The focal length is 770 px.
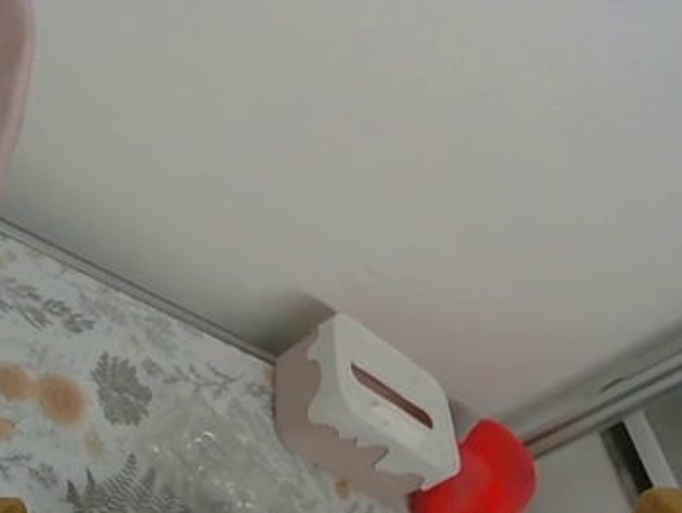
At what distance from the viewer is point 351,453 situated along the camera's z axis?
0.734m

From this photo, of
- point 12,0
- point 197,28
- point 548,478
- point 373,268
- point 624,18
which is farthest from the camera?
point 548,478

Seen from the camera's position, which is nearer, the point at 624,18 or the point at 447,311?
the point at 624,18

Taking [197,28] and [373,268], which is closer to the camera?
[197,28]

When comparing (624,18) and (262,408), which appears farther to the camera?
(262,408)

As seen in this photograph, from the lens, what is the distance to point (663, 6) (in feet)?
2.026

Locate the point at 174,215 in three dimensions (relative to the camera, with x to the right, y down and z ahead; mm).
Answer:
(-150, -37, 685)

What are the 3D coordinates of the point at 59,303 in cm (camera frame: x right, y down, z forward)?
(-22.4, 3.7, 60.2)

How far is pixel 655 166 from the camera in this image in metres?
0.749

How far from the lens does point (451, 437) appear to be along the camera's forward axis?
2.680 feet

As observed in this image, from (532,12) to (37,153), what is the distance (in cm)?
40.9

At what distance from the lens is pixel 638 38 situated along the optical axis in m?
0.636

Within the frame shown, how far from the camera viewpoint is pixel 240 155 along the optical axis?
2.125ft

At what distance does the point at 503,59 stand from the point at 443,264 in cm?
24.5

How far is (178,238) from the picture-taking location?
0.707m

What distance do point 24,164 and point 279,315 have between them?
311 millimetres

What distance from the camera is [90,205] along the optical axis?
2.166 ft

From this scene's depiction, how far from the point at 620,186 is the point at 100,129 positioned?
0.494 meters

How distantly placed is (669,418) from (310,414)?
53.8cm

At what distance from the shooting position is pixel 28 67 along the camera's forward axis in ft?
0.743

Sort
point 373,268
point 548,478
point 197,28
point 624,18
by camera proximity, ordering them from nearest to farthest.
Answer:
point 197,28
point 624,18
point 373,268
point 548,478

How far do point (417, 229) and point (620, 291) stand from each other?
0.293 metres

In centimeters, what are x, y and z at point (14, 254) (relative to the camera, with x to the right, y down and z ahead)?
(-25.7, -0.2, 59.3)
